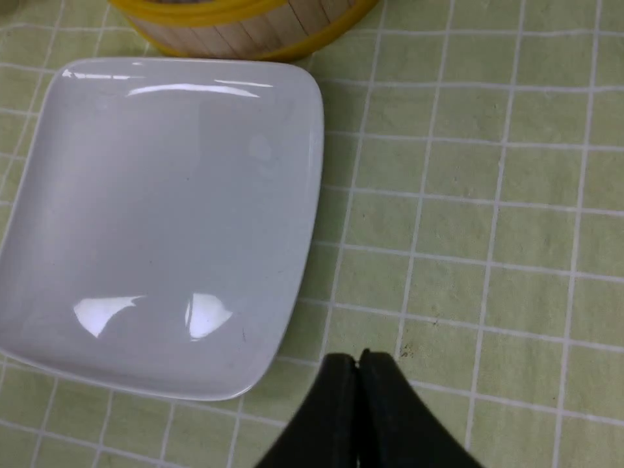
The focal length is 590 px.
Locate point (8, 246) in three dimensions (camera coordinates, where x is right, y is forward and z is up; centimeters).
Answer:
(-22.6, 45.1, -0.9)

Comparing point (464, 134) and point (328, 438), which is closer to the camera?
point (328, 438)

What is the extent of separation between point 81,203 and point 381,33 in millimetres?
256

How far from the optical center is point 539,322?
33.7cm

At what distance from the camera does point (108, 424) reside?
1.335 feet

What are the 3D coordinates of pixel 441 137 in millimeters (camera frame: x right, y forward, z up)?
(85, 385, 63)

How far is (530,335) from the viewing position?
33.7 centimetres

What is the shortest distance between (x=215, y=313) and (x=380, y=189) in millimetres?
138

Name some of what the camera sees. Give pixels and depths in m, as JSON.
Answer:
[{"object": "plate", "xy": [156, 215], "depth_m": 0.434}]

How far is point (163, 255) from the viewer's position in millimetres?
423

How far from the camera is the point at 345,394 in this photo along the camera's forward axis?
95 mm

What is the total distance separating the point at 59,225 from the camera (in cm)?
45.7

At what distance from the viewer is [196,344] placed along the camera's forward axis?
15.62 inches

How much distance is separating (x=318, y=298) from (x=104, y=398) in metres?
0.17

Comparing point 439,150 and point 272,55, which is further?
point 272,55

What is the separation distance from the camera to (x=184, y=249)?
41.9cm

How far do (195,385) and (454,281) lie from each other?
0.18 meters

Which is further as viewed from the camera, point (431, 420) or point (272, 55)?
point (272, 55)
